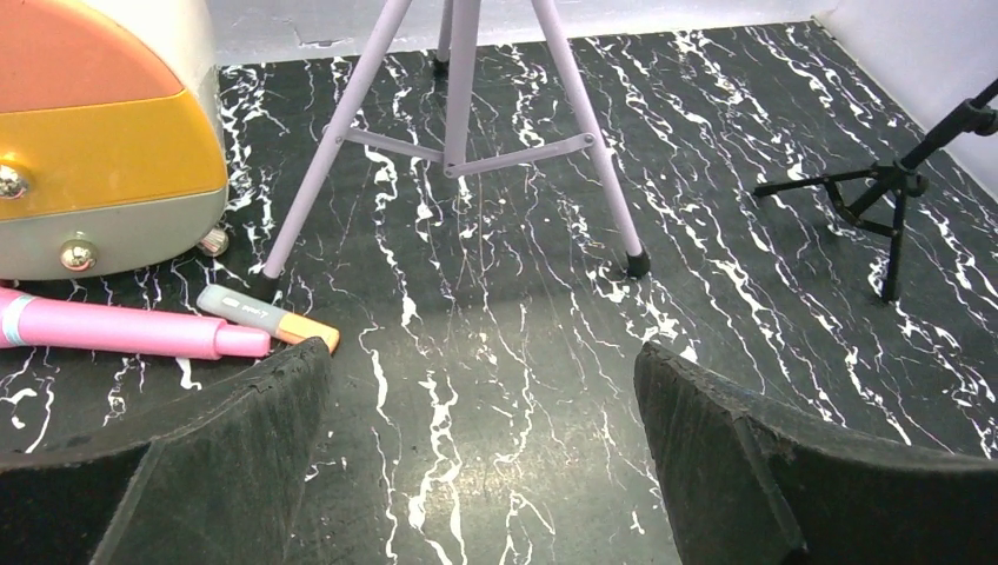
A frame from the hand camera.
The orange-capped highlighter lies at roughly 407 millimeters from the camera.
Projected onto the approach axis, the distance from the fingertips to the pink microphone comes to 128 millimeters.
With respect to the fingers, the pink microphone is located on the left.
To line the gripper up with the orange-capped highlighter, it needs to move 212 millimeters to the left.
